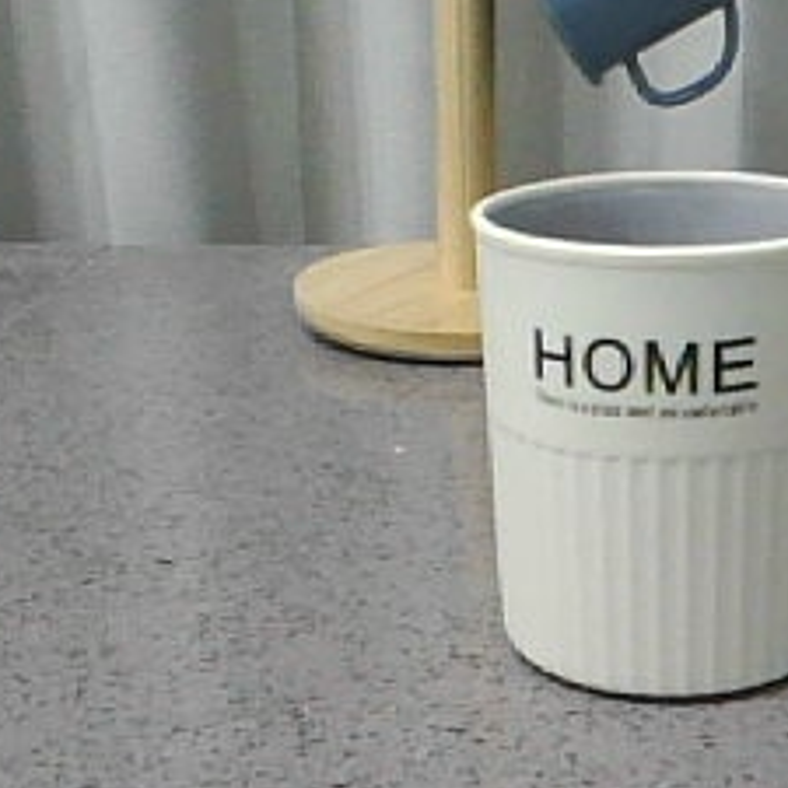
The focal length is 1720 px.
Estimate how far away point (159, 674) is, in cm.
37.7
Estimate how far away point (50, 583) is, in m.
0.423
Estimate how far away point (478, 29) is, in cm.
60.1
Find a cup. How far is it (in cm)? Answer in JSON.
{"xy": [670, 313], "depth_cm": 32.9}
